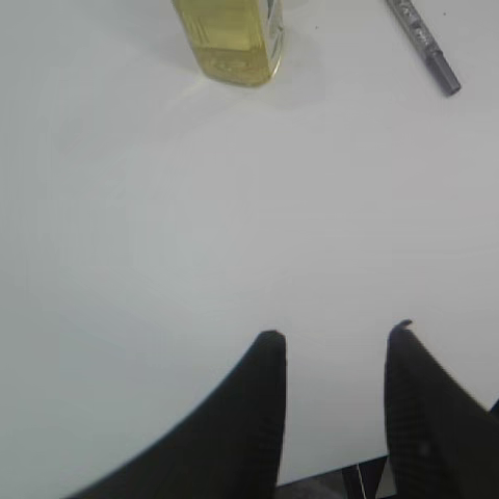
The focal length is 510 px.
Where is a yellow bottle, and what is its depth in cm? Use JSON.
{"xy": [230, 35], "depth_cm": 32.8}
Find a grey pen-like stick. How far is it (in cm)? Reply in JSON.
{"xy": [424, 47], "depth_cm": 38.5}
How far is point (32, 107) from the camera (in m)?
0.378
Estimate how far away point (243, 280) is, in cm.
35.5
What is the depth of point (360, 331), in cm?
35.0
